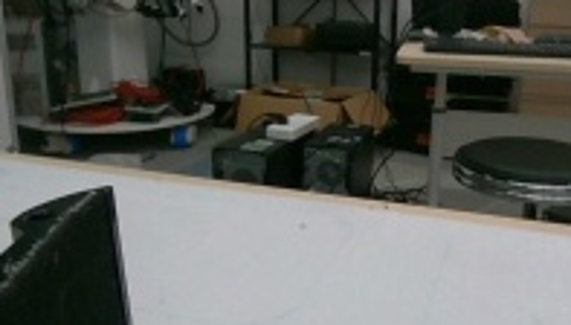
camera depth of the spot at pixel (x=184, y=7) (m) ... 3.09
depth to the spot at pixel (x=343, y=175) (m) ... 1.82
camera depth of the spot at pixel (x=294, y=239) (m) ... 0.46
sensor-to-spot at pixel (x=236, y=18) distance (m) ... 3.51
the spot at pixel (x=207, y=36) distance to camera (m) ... 3.59
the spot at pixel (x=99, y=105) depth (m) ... 3.06
